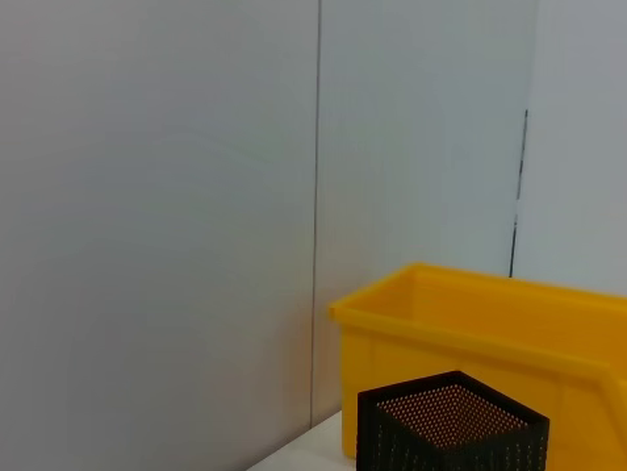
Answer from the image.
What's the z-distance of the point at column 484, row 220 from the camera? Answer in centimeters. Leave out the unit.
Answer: 86.3
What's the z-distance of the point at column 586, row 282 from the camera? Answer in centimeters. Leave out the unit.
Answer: 91.4
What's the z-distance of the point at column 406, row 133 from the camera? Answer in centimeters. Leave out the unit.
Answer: 68.9
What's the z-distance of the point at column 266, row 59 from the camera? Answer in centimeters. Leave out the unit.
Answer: 51.8
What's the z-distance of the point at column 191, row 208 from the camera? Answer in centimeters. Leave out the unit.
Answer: 47.9
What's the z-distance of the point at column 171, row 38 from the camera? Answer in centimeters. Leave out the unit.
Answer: 44.5
